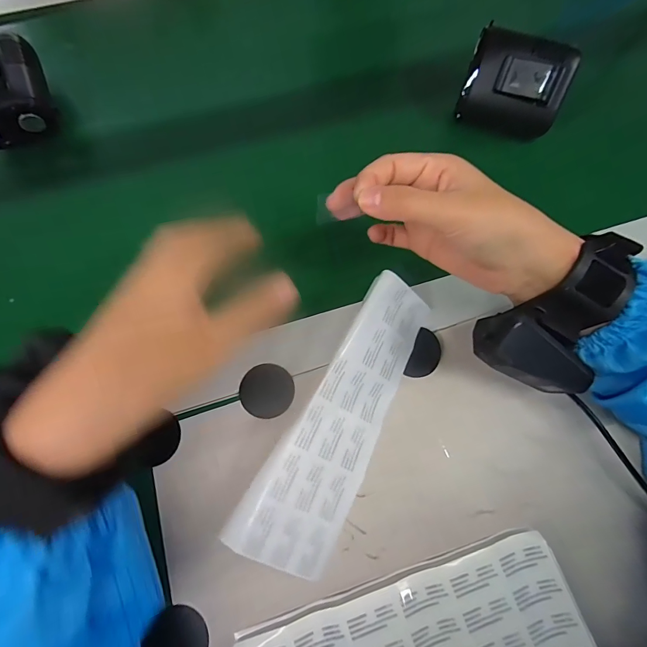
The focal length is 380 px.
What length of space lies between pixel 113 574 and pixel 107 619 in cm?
1.6

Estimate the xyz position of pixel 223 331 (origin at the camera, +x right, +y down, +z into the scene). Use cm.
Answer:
(-4.6, 0.4, 17.6)

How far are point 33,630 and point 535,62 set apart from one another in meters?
0.444

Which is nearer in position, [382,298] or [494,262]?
[494,262]

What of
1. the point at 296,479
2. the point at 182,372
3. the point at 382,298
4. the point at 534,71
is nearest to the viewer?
the point at 182,372

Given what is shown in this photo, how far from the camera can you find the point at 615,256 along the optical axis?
20.2 centimetres

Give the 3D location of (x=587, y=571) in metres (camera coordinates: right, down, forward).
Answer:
(0.166, 0.157, 0.239)

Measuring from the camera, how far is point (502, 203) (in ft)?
0.658

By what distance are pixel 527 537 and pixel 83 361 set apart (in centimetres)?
26.1

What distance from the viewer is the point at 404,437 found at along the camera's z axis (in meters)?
0.260

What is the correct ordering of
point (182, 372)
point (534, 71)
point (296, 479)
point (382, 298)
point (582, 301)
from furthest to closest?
point (534, 71) > point (382, 298) > point (296, 479) > point (582, 301) > point (182, 372)

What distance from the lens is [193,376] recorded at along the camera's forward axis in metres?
0.164

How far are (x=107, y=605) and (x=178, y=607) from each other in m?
0.088

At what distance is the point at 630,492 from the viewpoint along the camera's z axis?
25.3 centimetres

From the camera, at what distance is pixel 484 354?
217mm

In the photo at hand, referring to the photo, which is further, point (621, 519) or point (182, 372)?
point (621, 519)

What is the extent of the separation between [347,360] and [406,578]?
0.135 metres

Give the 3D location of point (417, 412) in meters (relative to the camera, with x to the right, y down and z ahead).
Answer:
(0.066, 0.062, 0.264)

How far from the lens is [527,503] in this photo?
0.812 ft

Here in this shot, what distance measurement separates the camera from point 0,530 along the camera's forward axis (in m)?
0.128

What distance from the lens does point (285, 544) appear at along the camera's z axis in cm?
22.3

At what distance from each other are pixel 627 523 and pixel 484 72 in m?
0.353

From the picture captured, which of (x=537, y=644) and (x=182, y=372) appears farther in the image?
(x=537, y=644)
